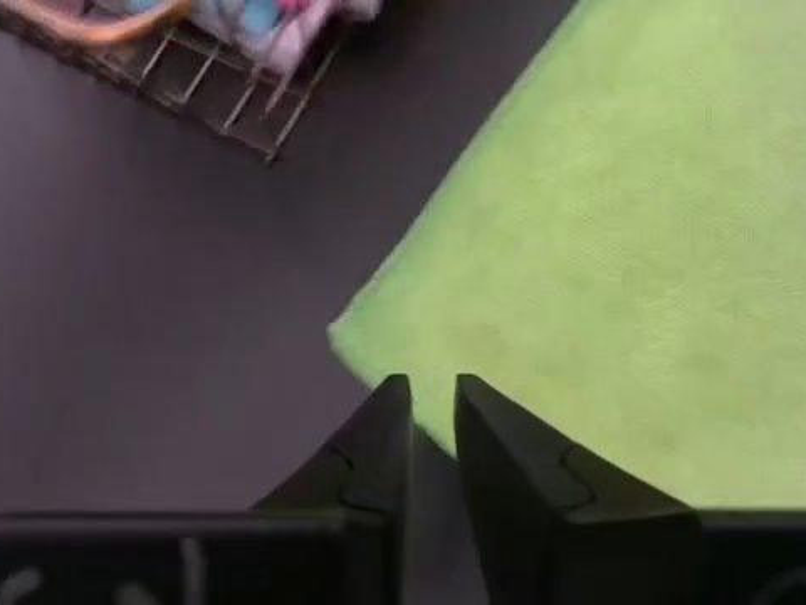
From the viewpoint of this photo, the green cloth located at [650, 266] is 8.0 inches away.
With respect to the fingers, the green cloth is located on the right.
